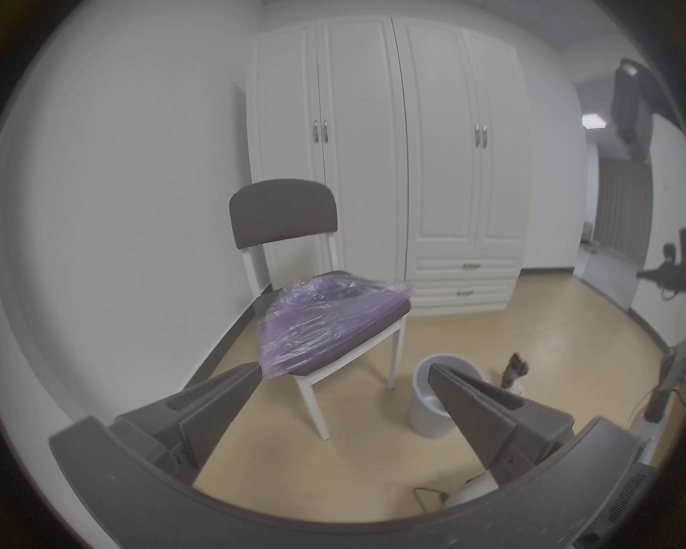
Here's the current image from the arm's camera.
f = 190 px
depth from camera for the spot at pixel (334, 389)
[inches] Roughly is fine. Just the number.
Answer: 28
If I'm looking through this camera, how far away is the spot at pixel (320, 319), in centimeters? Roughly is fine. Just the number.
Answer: 37
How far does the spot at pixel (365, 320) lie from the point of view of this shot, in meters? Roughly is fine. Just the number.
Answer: 0.40
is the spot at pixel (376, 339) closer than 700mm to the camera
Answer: Yes.
